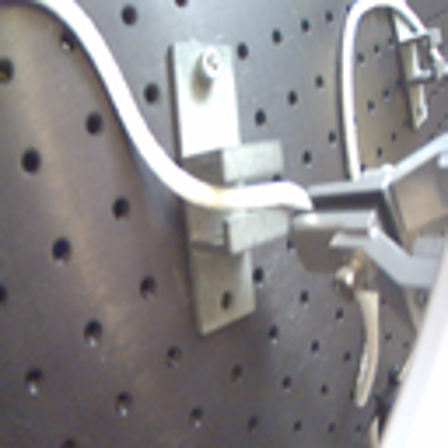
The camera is 12.5 centimetres above the table.
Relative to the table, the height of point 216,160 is 2.4 centimetres.
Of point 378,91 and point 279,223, point 279,223 is higher.
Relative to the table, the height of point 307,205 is 3.6 centimetres.
